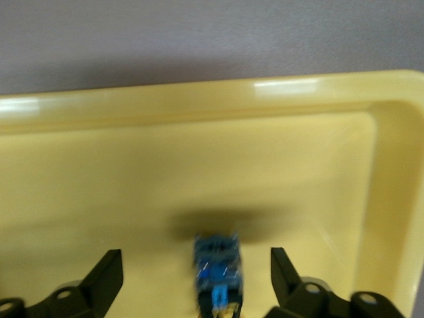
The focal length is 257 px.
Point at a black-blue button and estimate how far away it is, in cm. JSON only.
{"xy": [217, 268], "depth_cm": 15.3}
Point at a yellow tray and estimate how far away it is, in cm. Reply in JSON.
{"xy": [199, 166], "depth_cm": 16.4}
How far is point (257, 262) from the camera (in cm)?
19.0
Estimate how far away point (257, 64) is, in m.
0.143
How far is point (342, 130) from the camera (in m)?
0.159
